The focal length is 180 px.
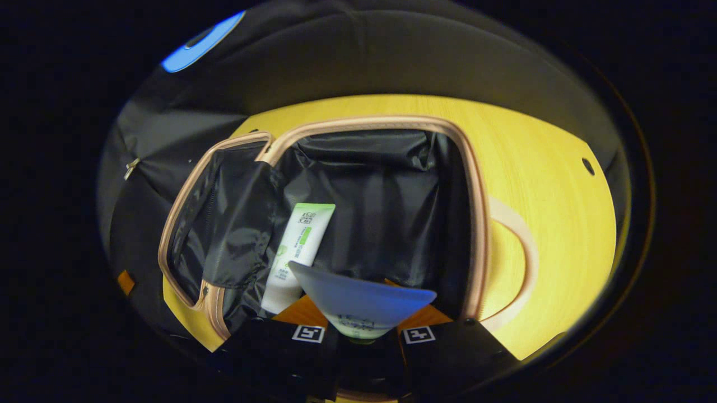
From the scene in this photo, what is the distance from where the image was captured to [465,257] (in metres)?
0.109

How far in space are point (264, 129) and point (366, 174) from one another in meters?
0.299

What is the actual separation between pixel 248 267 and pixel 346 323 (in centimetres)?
15.9

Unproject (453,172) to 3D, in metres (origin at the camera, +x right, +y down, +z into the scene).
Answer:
(0.093, -0.039, 0.158)

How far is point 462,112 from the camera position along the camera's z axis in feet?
0.848

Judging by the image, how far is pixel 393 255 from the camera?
0.171 meters

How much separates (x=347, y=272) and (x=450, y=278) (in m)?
0.102

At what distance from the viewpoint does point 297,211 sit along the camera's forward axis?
0.690 feet

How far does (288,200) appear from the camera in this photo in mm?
219

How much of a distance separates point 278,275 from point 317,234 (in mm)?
69

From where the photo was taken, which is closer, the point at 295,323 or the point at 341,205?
the point at 295,323

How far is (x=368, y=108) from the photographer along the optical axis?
0.297m

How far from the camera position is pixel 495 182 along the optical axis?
0.621ft

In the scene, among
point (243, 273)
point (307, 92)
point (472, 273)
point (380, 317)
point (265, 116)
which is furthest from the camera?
point (265, 116)

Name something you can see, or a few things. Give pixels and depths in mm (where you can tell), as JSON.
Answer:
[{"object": "pale blue tube", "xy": [364, 305], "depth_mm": 68}, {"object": "lid", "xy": [224, 224]}]

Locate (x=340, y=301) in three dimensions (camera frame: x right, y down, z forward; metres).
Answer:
(-0.009, 0.049, 0.070)

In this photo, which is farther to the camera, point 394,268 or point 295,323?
point 394,268

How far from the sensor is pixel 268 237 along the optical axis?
7.73 inches
